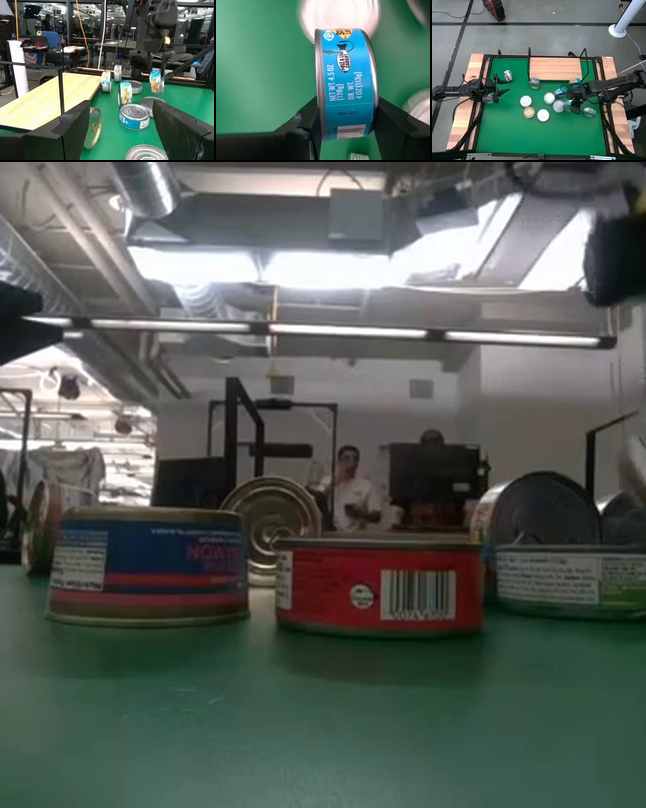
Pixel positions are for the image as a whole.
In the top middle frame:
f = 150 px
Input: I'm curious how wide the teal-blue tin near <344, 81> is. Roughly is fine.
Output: 34 millimeters
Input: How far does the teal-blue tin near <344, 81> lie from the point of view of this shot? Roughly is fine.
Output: 85 millimeters
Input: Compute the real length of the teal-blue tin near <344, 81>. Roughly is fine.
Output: 72 millimeters
